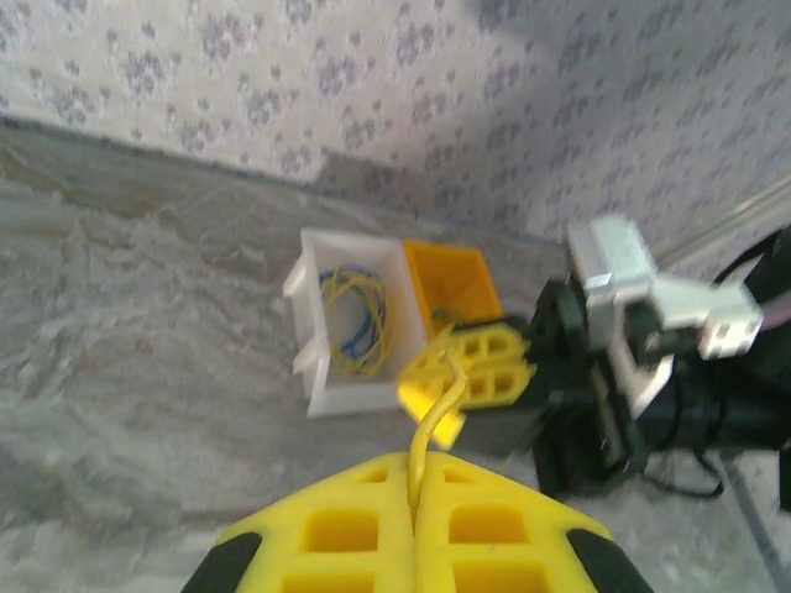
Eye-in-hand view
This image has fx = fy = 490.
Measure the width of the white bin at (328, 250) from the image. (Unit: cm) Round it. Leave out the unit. 13
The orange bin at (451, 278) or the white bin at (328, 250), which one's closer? white bin
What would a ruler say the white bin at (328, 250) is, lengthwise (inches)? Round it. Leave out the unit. 7
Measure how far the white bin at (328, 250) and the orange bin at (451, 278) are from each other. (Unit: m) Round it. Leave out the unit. 0.19
